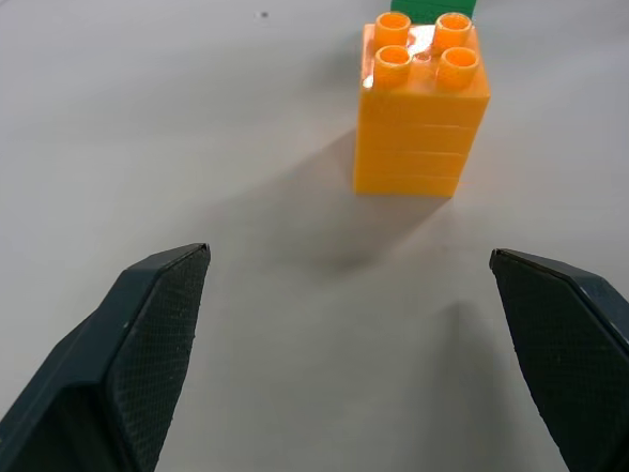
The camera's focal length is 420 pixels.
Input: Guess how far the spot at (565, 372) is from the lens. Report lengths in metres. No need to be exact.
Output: In this image, the depth of the spot at (565, 372) is roughly 0.07 m.
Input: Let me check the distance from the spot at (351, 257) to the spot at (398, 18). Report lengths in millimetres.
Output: The Euclidean distance from the spot at (351, 257) to the spot at (398, 18) measures 68 mm.
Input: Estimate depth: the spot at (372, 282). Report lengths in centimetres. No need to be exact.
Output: From the viewpoint of this photo, the spot at (372, 282) is 12 cm away.
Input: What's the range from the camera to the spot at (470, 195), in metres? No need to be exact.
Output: The spot at (470, 195) has a depth from the camera of 0.13 m.
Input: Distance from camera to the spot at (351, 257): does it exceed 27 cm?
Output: Nope
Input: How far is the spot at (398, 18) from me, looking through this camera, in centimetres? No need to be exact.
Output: The spot at (398, 18) has a depth from the camera of 12 cm.
